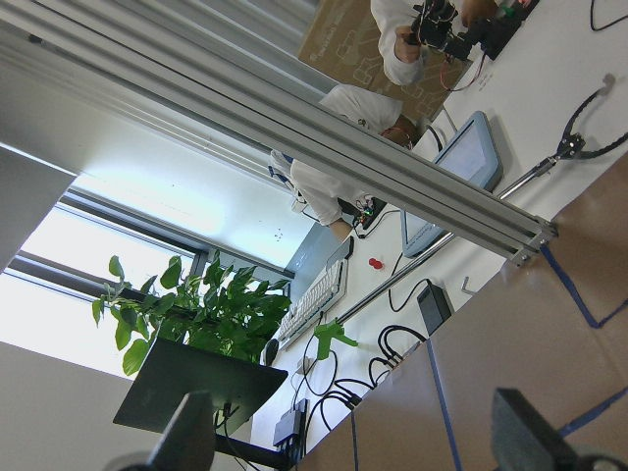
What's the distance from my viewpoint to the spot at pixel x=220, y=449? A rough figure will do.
about 114 cm

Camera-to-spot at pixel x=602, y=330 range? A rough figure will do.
about 47 cm

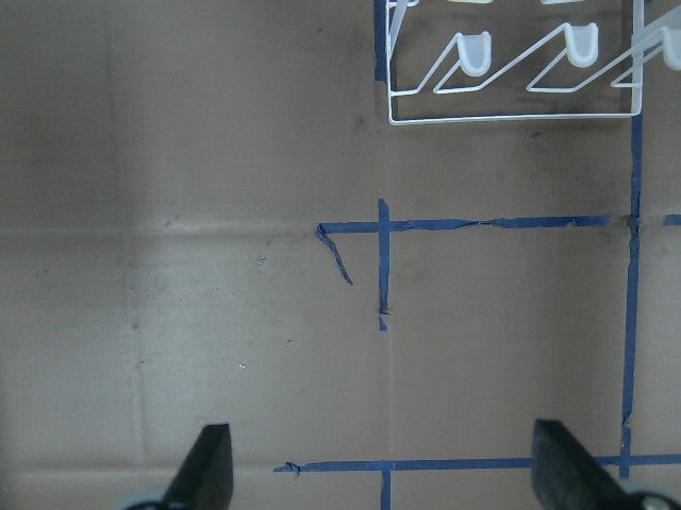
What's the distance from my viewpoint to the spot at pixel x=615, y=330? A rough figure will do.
about 48 cm

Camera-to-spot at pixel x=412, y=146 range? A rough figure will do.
about 46 cm

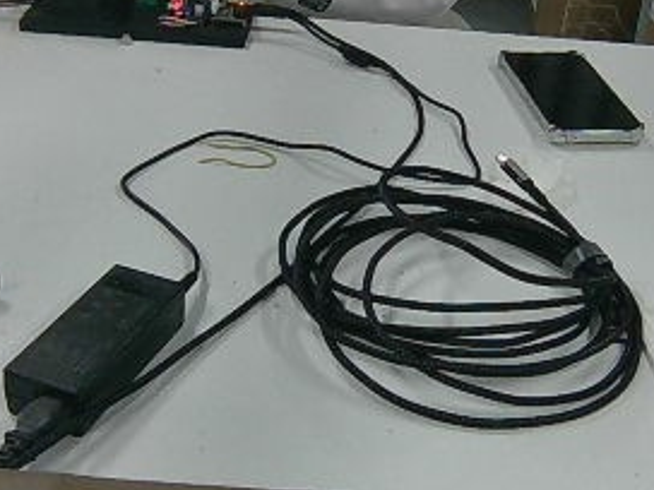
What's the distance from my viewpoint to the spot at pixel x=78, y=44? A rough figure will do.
about 97 cm

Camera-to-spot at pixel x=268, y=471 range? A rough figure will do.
about 56 cm

